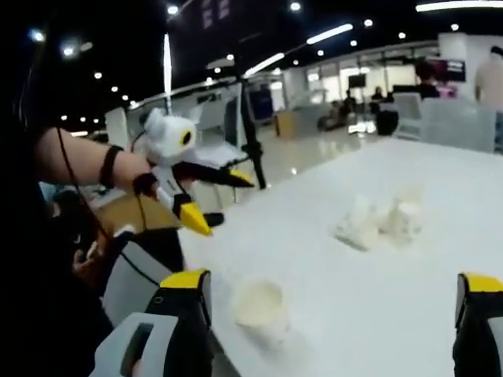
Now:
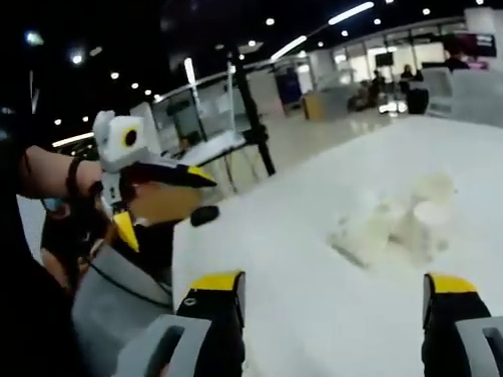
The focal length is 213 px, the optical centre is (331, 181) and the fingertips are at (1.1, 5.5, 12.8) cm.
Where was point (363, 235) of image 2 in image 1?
[363, 225]
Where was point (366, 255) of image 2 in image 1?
[365, 241]
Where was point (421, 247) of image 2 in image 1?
[403, 232]
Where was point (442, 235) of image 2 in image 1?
[417, 223]
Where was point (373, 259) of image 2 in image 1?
[370, 245]
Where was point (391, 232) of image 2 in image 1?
[379, 226]
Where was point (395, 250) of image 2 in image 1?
[383, 238]
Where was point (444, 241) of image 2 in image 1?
[418, 228]
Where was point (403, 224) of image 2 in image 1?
[387, 220]
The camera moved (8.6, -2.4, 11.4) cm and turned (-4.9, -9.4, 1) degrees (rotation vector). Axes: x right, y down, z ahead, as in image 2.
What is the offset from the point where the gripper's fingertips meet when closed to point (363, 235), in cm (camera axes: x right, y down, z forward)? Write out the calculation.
Same point in image 1: (363, 225)
Lens distortion: small
With the camera's turn undone = (363, 225) rotated by (4.9, 9.4, -1) degrees = (400, 207)
Shift in x = 400 - 363 = 37 px
Pixels from centre = 400 - 331 = 69 px
Depth = (focal length × move right - pixels from centre × move ahead) / shift = (213 × 8.6 - 69 × 11.4) / 37 = (1831.8 - 786.6) / 37 = 1045.2 / 37 = 28.2 cm
Right of the camera ≈ 4.3 cm
Down from the camera ≈ 7.3 cm
From the fingertips = (right, down, depth) - fingertips = (4.3, 7.3, 28.2) - (1.1, 5.5, 12.8) = (3.2, 1.8, 15.4) cm
Between the fingers? no
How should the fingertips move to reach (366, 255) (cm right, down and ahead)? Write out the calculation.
Same point in image 1: (365, 241)
Lens distortion: small
With the camera's turn undone = (365, 241) rotated by (4.9, 9.4, -1) degrees = (402, 223)
Shift in x = 402 - 366 = 36 px
Pixels from centre = 402 - 331 = 71 px
Depth = (focal length × move right - pixels from centre × move ahead) / shift = (213 × 8.6 - 71 × 11.4) / 36 = (1831.8 - 809.4) / 36 = 1022.4 / 36 = 28.4 cm
Right of the camera ≈ 4.8 cm
Down from the camera ≈ 10.4 cm
From the fingertips = (right, down, depth) - fingertips = (4.8, 10.4, 28.4) - (1.1, 5.5, 12.8) = (3.7, 4.9, 15.6) cm
Between the fingers? no
